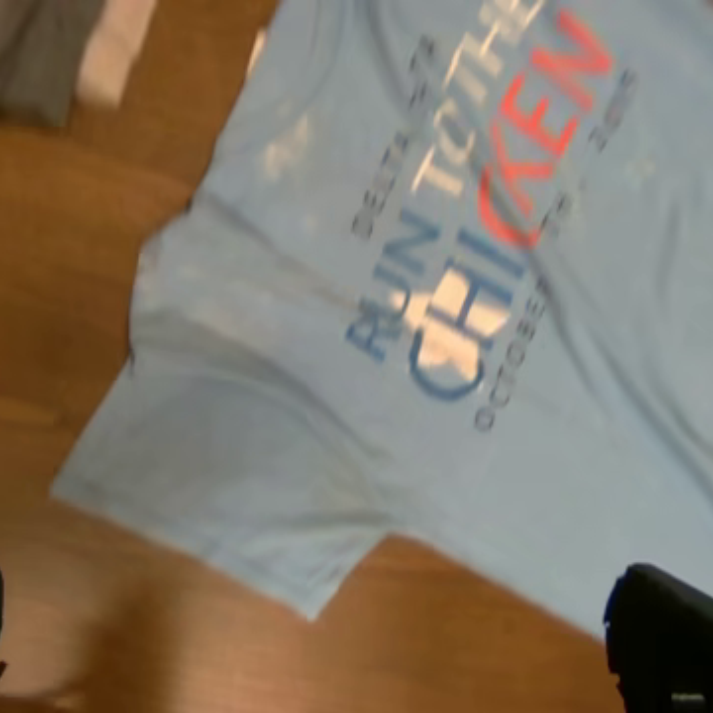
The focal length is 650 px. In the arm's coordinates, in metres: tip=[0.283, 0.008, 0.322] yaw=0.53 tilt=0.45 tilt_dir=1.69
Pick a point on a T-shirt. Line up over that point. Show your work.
T-shirt: pixel (537, 335)
Spot straight below the gripper: (213, 385)
Offset right in the picture ≈ 0.227 m
Offset up in the picture ≈ 0.033 m
Picture right, in the arm's axes = (cos(yaw), sin(yaw)) = (cos(0.53), sin(0.53)) = (0.863, 0.506)
Picture up, in the arm's axes = (-sin(yaw), cos(yaw)) = (-0.506, 0.863)
Move = offset right * picture right + offset up * picture up = 0.227 * (0.863, 0.506) + 0.033 * (-0.506, 0.863) = (0.179, 0.143) m
New position = tip + move = (0.283, 0.008) + (0.179, 0.143) = (0.462, 0.151) m
Distance to move = sqrt(0.179^2 + 0.143^2) = 0.229 m
Lined up to begin with (within 0.02 m)? 0.229 >= 0.02, so no
